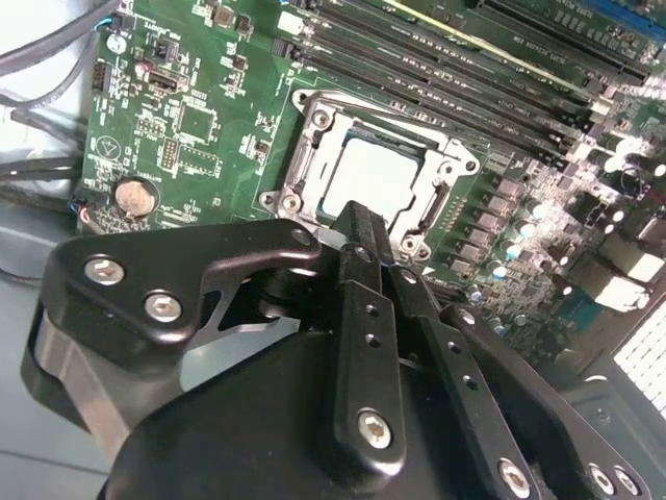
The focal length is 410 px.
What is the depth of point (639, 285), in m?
0.224
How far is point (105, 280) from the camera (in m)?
0.069
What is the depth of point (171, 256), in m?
0.082
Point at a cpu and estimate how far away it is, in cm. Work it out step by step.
Pixel: (380, 172)
Edges: (335, 172), (409, 201)
Span in pixels = √((409 − 335)² + (201 − 172)²) = 79 px
Physical span ≈ 4.3 cm
Distance = focal length × physical span ÷ span in pixels = 410 × 4.3 ÷ 79 = 22.3 cm
